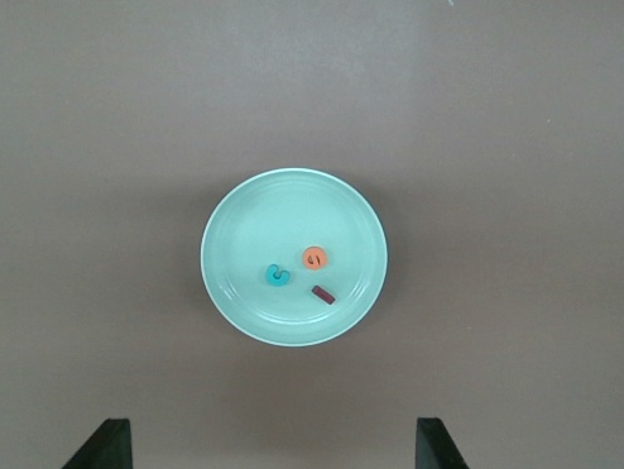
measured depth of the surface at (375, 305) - 56.0 centimeters
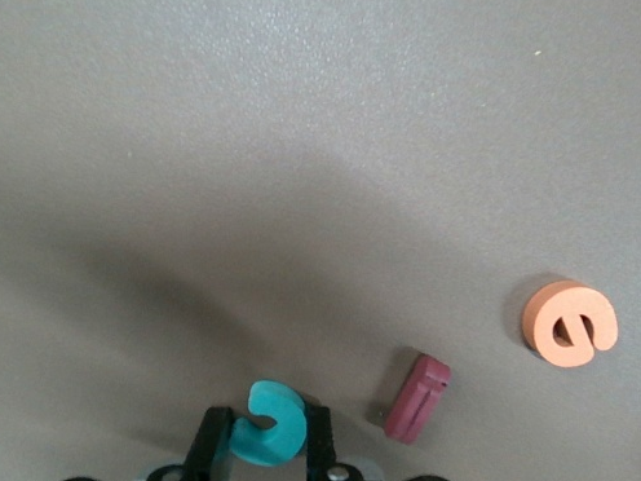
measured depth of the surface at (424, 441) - 16.0 centimeters
